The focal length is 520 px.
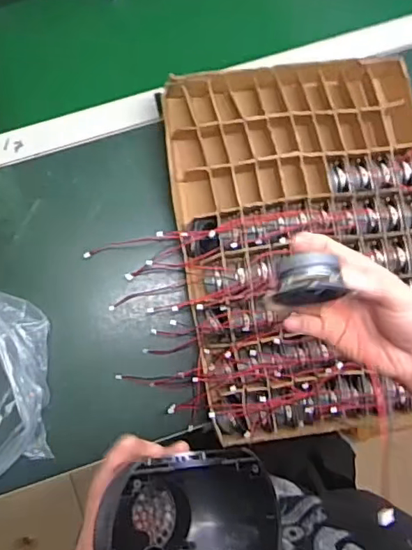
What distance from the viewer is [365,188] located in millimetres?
664

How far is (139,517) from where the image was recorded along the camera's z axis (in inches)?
14.54

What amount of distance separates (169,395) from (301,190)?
309 millimetres

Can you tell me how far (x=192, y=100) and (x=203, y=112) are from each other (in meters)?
0.021

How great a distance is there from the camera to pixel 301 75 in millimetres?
667

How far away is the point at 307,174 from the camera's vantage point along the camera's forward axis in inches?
25.86

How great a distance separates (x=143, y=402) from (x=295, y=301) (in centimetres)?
37.6

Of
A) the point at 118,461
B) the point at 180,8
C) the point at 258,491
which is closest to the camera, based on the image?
the point at 118,461

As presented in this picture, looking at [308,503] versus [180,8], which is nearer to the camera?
[308,503]

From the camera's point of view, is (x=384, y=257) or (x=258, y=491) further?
(x=384, y=257)

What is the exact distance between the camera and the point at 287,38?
819mm

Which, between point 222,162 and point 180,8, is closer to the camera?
point 222,162

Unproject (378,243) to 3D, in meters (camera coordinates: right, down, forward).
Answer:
(0.215, -0.039, 0.659)

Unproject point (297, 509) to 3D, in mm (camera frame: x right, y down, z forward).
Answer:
(70, 181, 405)

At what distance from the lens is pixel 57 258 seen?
0.662 m

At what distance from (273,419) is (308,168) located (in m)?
0.312

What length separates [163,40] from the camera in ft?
2.726

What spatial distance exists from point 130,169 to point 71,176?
0.253ft

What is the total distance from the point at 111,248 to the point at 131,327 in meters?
0.105

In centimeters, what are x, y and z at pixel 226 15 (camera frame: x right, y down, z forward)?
(3.1, -40.6, 81.6)

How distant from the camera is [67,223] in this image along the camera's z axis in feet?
2.186

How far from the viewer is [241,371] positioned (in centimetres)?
62.5

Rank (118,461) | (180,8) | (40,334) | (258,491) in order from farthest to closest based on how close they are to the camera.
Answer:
(180,8), (40,334), (258,491), (118,461)
